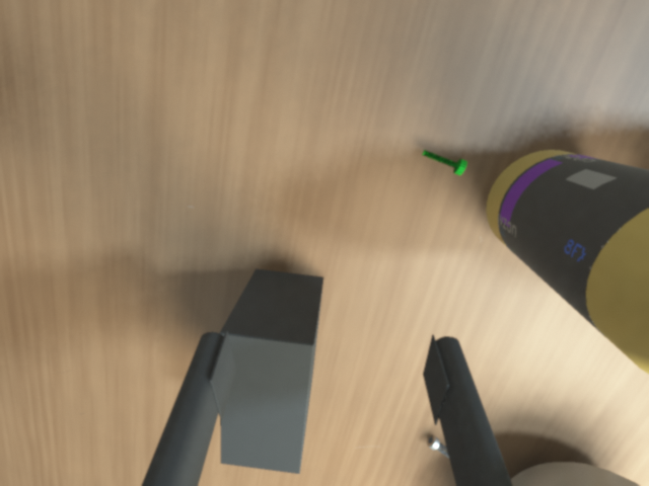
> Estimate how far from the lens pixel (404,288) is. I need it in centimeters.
approximately 19.4 centimeters
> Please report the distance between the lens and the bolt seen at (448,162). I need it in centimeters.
approximately 16.5 centimeters
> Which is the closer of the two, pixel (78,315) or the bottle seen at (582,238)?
the bottle seen at (582,238)
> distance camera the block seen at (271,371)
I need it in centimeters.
approximately 14.6 centimeters
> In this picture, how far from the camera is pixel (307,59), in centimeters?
approximately 15.7 centimeters
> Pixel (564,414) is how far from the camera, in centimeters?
approximately 21.8 centimeters
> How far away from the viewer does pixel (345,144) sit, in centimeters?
approximately 16.9 centimeters
